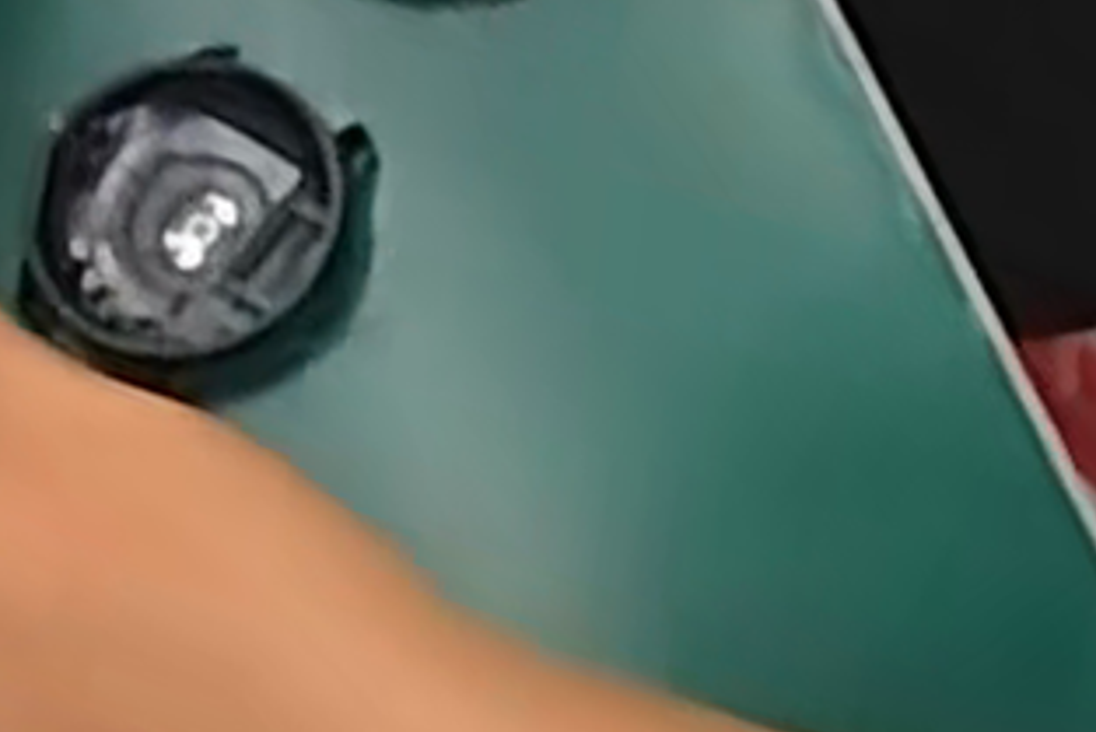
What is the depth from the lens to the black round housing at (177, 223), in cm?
37.3
